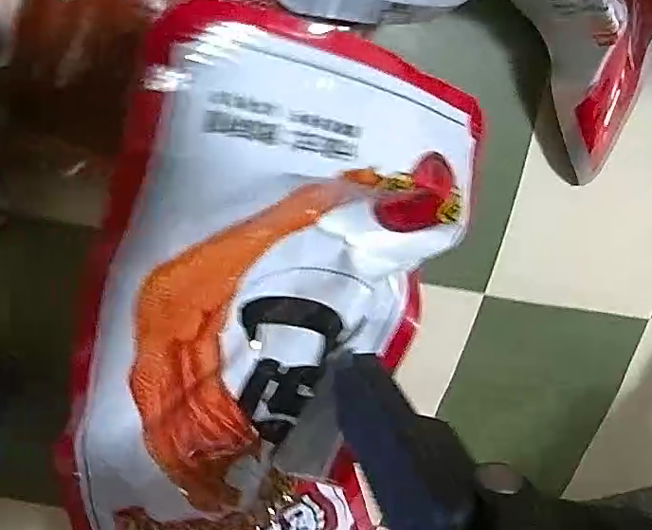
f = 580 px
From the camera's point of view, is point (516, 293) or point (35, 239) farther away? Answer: point (516, 293)
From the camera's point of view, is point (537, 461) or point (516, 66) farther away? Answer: point (537, 461)
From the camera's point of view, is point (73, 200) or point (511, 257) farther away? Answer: point (511, 257)
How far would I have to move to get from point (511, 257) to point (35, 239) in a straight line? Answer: around 164 millimetres
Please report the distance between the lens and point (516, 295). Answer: around 220 millimetres
